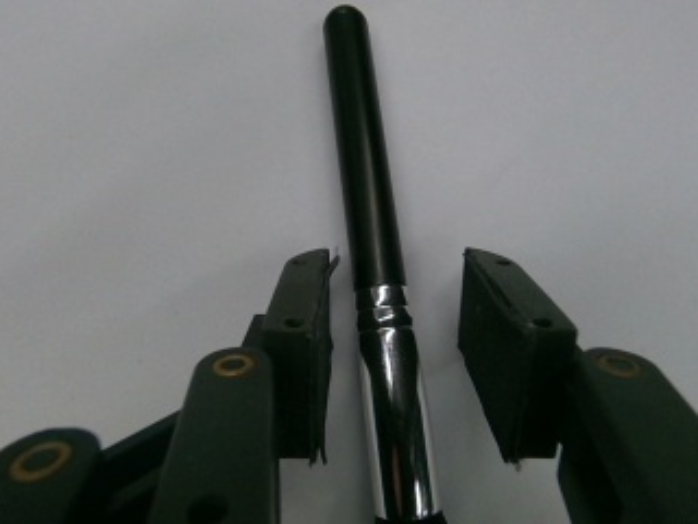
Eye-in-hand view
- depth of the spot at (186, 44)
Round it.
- 5 in
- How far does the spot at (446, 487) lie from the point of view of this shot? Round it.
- 4 in
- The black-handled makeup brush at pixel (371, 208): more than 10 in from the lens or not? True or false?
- false
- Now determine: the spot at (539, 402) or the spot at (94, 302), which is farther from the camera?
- the spot at (94, 302)
